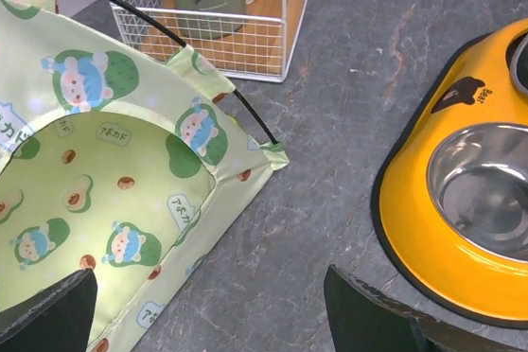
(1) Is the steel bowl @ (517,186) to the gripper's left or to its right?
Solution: Right.
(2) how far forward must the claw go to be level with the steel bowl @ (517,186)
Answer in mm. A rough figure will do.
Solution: 192mm.
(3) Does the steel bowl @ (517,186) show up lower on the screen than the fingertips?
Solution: No.
